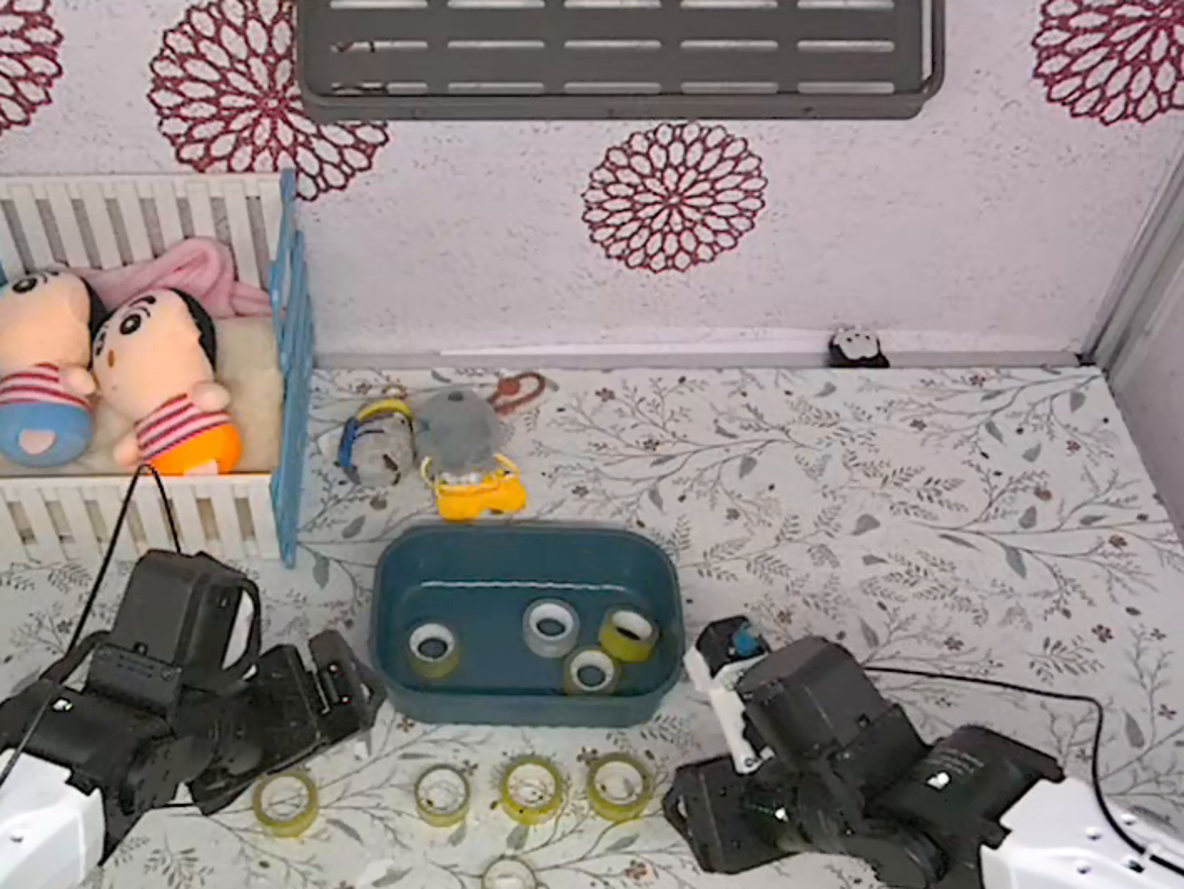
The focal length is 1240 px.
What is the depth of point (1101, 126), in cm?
109.5
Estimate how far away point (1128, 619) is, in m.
1.052
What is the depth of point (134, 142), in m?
1.091
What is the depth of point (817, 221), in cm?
117.3
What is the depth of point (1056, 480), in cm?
115.6
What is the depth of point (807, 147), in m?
1.118
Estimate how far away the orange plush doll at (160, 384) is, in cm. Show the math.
Opposite edges: (136, 292), (183, 475)
True size ≈ 15.7 cm
Size in pixels = √((183 − 136)² + (475 − 292)²) = 189 px
Depth = focal length × true size ÷ size in pixels = 1240 × 15.7 ÷ 189 = 103.0 cm
